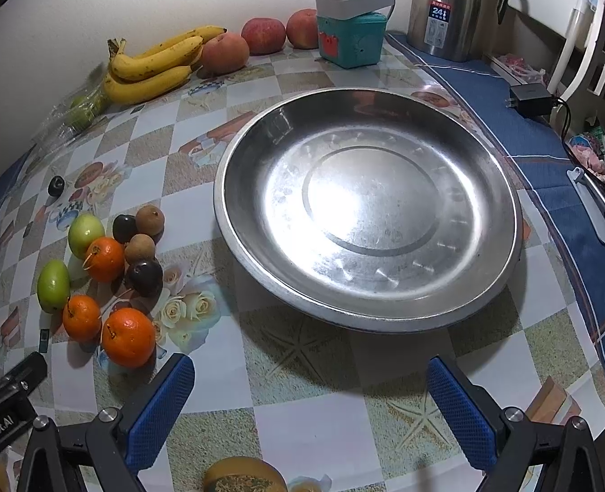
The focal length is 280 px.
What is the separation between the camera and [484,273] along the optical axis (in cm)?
15.6

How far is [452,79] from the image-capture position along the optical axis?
327mm

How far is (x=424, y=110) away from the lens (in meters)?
0.231

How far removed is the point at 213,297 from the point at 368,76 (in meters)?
0.339

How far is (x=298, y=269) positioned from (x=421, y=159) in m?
0.158

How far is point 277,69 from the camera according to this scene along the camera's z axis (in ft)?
1.112

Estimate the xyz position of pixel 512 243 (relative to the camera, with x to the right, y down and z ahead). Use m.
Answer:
(0.146, -0.006, 0.152)

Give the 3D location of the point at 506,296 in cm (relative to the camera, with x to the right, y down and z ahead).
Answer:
(15.6, 3.3, 16.5)

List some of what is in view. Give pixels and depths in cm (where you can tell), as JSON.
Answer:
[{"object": "large steel dish", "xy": [365, 208], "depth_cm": 21.0}, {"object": "teal box", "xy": [350, 38]}, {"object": "steel kettle", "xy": [453, 11]}]

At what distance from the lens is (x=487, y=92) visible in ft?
1.036

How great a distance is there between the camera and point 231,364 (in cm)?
15.9

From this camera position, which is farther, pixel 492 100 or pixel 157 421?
pixel 492 100

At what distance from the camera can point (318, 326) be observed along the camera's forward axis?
0.552 ft

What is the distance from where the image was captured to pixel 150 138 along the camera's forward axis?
0.285m

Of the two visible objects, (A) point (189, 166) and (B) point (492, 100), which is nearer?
(A) point (189, 166)

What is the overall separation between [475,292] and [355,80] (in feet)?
0.997

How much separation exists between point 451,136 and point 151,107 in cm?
39.0

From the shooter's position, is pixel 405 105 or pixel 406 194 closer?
pixel 406 194
